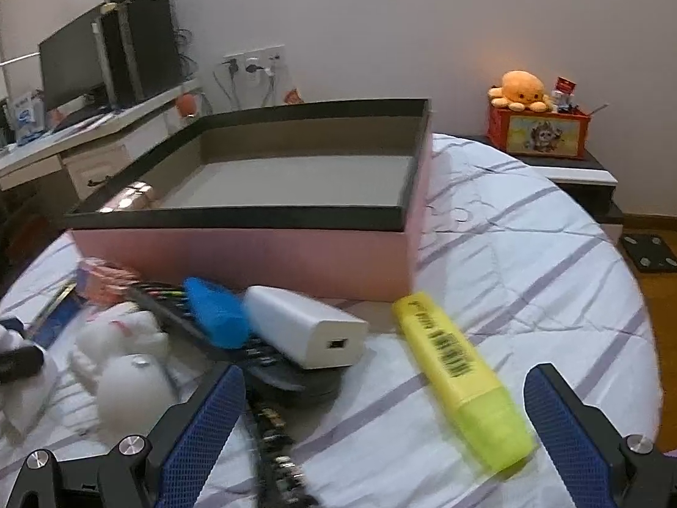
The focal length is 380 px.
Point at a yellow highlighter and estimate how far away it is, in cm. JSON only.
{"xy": [462, 373], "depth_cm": 15.2}
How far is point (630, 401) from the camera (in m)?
0.141
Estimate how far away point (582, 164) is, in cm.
109.1
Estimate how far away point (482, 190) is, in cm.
30.6
